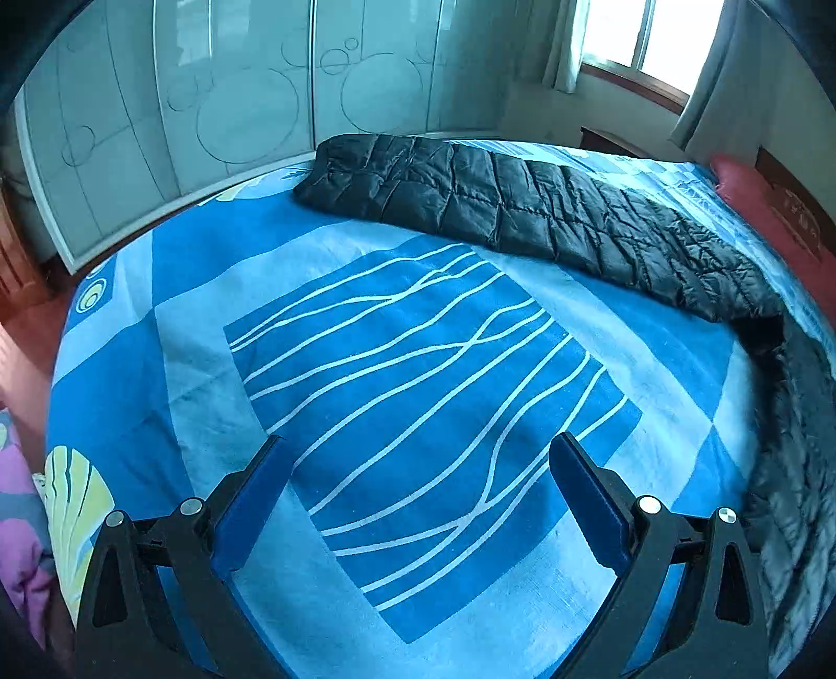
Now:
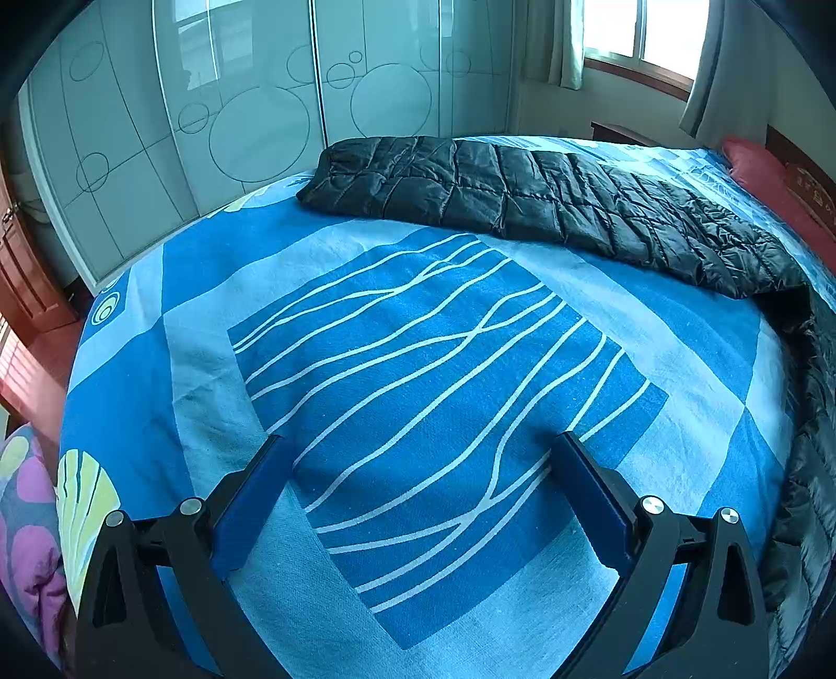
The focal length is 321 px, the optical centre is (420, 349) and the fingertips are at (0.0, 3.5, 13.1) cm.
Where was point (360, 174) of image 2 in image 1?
[358, 174]
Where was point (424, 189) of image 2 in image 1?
[422, 196]
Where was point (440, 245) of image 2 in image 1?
[436, 254]
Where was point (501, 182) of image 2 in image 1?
[497, 192]
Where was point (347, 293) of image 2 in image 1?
[345, 297]
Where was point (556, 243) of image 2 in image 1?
[547, 259]
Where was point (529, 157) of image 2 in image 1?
[523, 167]
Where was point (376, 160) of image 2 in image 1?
[373, 159]
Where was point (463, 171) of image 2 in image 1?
[459, 179]
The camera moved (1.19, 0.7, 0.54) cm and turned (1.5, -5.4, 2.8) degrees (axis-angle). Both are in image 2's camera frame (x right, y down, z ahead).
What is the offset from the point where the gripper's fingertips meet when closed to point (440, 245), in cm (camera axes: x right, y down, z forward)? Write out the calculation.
Match in image 1: (436, 254)
Lens distortion: small
With the camera's turn undone = (436, 254) rotated by (-1.5, 5.4, -2.8) degrees = (462, 261)
Shift in x = 462 - 440 = 22 px
Pixels from centre = 462 - 420 = 42 px
Depth = (focal length · move right - pixels from centre · move ahead) / shift = (321 · 1.19 - 42 · 0.54) / 22 = (381.99 - 22.68) / 22 = 359.31 / 22 = 16.3 cm
Right of the camera ≈ 1.0 cm
Down from the camera ≈ -5.5 cm
Offset = (right, down, depth) - fingertips = (1.0, -5.5, 16.3) - (0.0, 3.5, 13.1) = (1.0, -9.0, 3.2) cm
Is that point where the fingertips would close? no
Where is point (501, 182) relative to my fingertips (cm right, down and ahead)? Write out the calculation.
Match in image 1: (497, 192)
Lens distortion: too large to triangulate
Depth by eye ≈ 19.7 cm
Right of the camera ≈ 5.7 cm
Down from the camera ≈ -11.7 cm
Offset = (right, down, depth) - fingertips = (5.7, -11.7, 19.7) - (0.0, 3.5, 13.1) = (5.7, -15.2, 6.6) cm
Is that point where the fingertips would close? no
